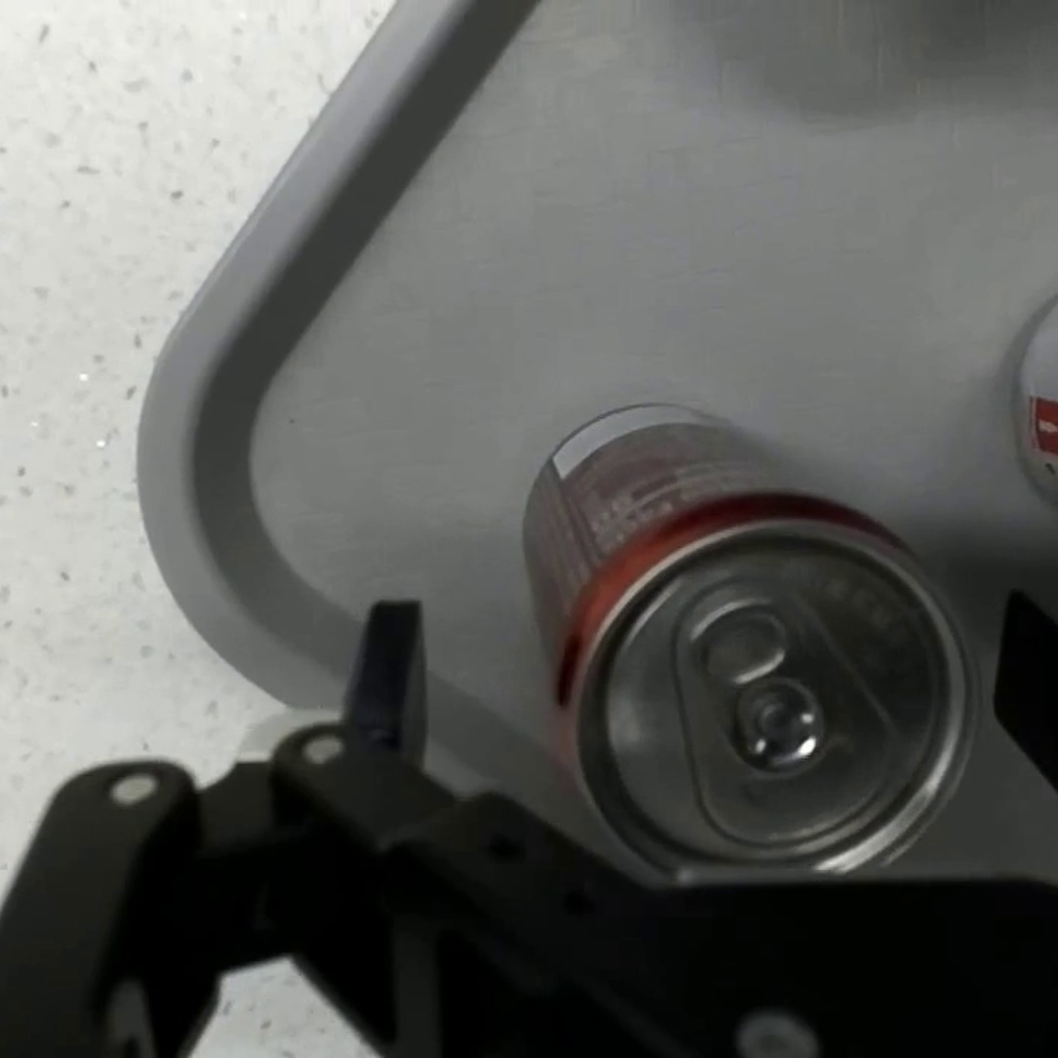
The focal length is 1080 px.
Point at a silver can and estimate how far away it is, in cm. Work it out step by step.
Location: (753, 637)
Endpoints: (555, 674), (939, 599)
Span in pixels = sqrt((939 - 555)**2 + (674 - 599)**2) = 391 px
Actual span ~ 5.6 cm
Distance = focal length * actual span / span in pixels = 1080 * 5.6 / 391 = 15.5 cm
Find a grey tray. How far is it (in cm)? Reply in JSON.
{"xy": [726, 207], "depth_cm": 23.0}
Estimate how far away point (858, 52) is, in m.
0.224
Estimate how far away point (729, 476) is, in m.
0.172
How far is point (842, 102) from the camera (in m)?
0.226
